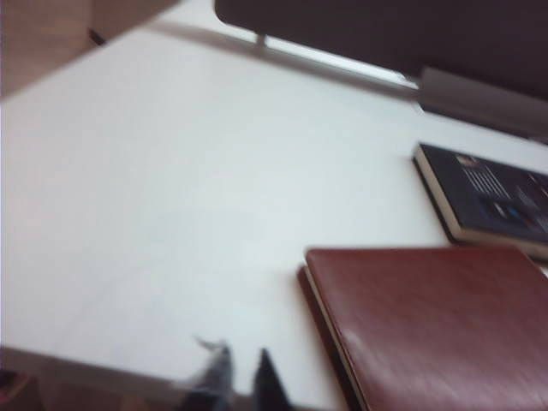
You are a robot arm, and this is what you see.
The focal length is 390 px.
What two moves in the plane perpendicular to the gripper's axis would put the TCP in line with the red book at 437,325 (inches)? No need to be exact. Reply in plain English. Aligning the claw with the red book at 437,325 in the gripper frame takes 4 inches to the right and 5 inches down.
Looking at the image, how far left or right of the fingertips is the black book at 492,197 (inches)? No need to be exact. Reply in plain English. Lining my fingers up with the black book at 492,197 takes a sideways move of 9 inches to the right.
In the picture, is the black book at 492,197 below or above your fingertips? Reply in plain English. In the picture, the black book at 492,197 is above the fingertips.
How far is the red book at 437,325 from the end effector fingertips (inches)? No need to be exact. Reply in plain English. The distance from the fingertips to the red book at 437,325 is 8 inches.
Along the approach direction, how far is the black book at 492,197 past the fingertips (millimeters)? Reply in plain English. The forward distance from the fingertips along the tool axis to the black book at 492,197 is 314 millimeters.
